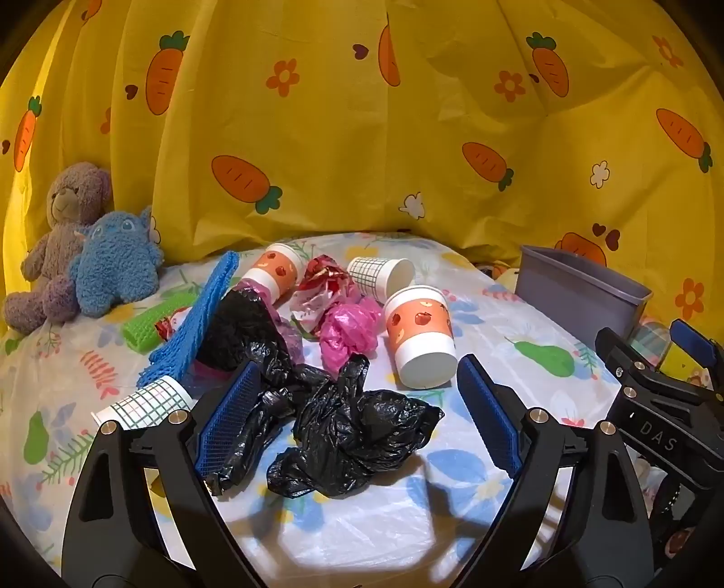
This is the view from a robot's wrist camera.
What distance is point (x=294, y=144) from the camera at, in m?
0.469

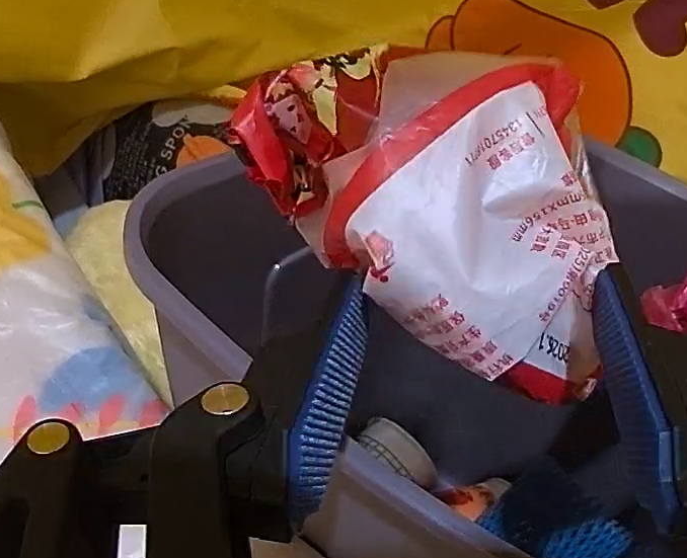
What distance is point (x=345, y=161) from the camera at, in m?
0.122

